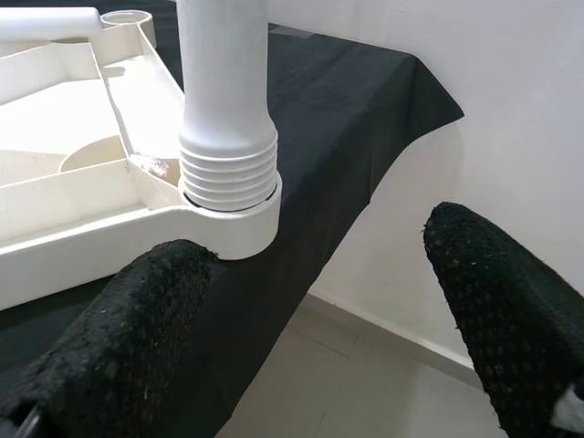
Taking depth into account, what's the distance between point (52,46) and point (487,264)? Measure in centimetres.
38.6
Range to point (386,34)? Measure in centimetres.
48.7
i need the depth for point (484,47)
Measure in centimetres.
45.2
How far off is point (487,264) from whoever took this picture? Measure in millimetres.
75
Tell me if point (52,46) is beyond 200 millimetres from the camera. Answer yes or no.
yes
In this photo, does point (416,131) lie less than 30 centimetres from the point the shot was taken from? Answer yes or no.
no
